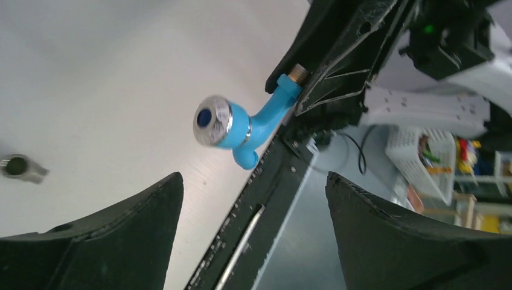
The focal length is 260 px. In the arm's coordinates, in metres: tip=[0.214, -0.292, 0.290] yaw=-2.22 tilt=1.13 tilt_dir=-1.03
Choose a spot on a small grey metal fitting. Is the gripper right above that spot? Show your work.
Small grey metal fitting: pixel (20, 168)
Where the gripper would land: (135, 176)
Offset right in the picture ≈ -0.122 m
Offset up in the picture ≈ 0.009 m
Picture right, in the arm's axes = (cos(yaw), sin(yaw)) = (cos(-2.22), sin(-2.22)) = (-0.605, -0.797)
Picture up, in the arm's axes = (-sin(yaw), cos(yaw)) = (0.797, -0.605)
Move = offset right × picture right + offset up × picture up = -0.122 × (-0.605, -0.797) + 0.009 × (0.797, -0.605) = (0.081, 0.092) m
New position = tip + move = (0.214, -0.292) + (0.081, 0.092) = (0.295, -0.200) m
Distance to move = √(0.081² + 0.092²) = 0.123 m
Lined up (within 0.02 m)? 0.123 ≥ 0.02, so no
